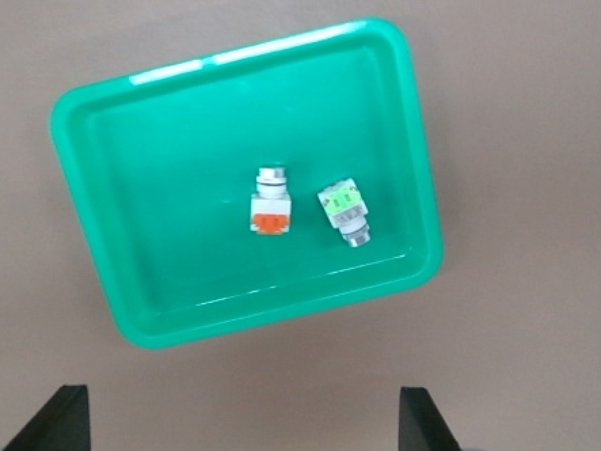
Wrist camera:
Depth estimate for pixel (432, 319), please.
It's roughly 58 centimetres from the lens.

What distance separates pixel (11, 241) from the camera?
Roughly 51 centimetres from the viewpoint.

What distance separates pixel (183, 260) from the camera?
Its depth is about 53 centimetres.

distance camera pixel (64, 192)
It's 50 centimetres away.

